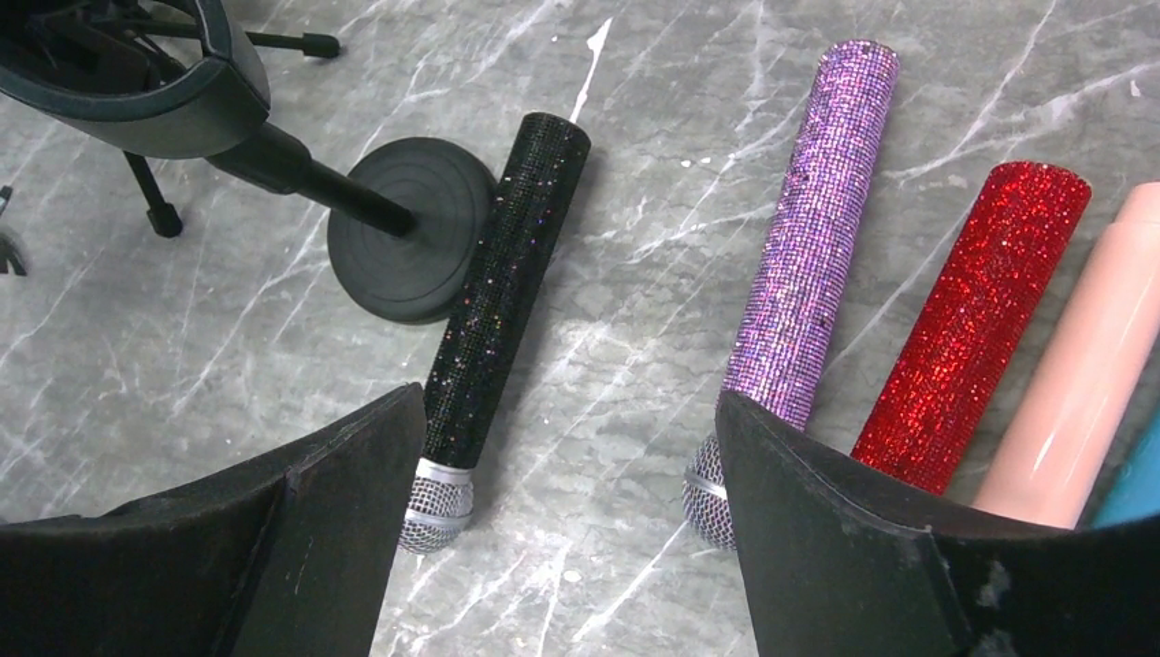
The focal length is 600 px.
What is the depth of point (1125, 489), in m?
0.24
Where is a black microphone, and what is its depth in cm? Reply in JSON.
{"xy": [549, 151], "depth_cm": 30.0}
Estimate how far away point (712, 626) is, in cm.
29.3
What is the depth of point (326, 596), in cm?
9.6
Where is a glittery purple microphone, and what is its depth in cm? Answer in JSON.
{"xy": [799, 281], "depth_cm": 26.0}
